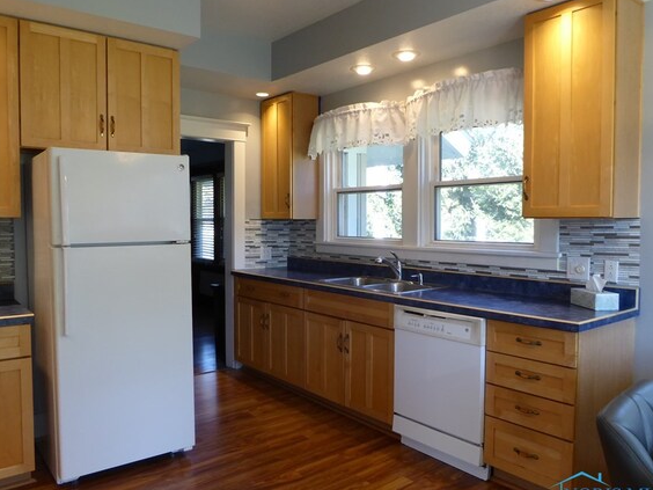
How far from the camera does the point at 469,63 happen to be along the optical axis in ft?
10.6

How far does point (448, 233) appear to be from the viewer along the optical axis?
351cm

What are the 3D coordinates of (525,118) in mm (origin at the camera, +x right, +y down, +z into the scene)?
(1007, -641, 2717)

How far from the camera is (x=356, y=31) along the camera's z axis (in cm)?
321

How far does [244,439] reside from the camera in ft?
10.0

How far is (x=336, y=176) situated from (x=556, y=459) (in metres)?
2.64

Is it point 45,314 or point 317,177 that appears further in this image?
point 317,177

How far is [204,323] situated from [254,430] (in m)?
3.57

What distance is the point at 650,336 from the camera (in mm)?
2578

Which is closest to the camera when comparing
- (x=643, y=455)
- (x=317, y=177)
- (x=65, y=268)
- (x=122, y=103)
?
(x=643, y=455)

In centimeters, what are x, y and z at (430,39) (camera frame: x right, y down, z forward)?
(58, -116, 301)

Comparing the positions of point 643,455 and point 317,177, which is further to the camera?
point 317,177

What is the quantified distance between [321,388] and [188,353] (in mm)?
1050

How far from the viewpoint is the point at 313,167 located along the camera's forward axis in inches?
170

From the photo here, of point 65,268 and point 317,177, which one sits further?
point 317,177

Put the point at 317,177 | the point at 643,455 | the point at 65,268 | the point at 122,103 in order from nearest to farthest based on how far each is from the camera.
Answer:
the point at 643,455
the point at 65,268
the point at 122,103
the point at 317,177

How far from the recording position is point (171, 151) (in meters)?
3.13

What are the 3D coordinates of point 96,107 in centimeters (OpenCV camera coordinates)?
(-126, -76, 287)

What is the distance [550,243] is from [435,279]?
2.65 feet

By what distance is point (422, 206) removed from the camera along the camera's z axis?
3.59 meters

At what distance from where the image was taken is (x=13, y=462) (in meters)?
2.43

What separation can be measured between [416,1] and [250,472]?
2.61 m

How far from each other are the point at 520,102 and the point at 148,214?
207 cm
